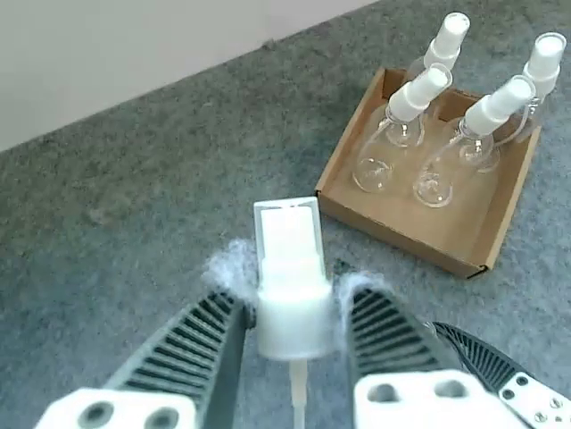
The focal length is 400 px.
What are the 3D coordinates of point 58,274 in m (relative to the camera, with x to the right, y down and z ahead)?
(-0.211, 0.057, 0.377)

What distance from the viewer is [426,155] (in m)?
0.41

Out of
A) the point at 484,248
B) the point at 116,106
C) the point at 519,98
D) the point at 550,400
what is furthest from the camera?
the point at 116,106

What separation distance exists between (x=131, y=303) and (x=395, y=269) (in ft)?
0.78

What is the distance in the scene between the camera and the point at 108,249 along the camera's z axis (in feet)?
1.26

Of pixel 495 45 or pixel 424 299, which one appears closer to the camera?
pixel 424 299

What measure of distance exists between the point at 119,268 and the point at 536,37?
1.694 feet

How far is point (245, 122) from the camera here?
434 millimetres

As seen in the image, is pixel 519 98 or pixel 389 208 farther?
pixel 389 208

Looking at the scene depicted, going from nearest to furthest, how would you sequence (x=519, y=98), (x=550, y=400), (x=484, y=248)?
(x=550, y=400) < (x=519, y=98) < (x=484, y=248)

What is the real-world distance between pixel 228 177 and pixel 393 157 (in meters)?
0.17

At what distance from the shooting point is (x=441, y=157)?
405mm

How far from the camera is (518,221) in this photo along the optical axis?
0.38m

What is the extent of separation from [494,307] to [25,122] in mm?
468

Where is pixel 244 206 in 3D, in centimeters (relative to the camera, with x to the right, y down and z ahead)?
(-4.1, -0.7, 39.5)

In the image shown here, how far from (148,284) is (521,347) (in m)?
0.32

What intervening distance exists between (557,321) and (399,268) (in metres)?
0.14

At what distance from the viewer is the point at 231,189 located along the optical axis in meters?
0.40

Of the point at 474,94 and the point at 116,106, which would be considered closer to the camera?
the point at 474,94

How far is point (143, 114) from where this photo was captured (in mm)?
445

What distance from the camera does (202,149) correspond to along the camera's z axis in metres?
0.42

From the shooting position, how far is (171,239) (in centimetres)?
38.5

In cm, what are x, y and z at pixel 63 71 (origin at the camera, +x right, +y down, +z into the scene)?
(-20.3, -12.9, 36.9)
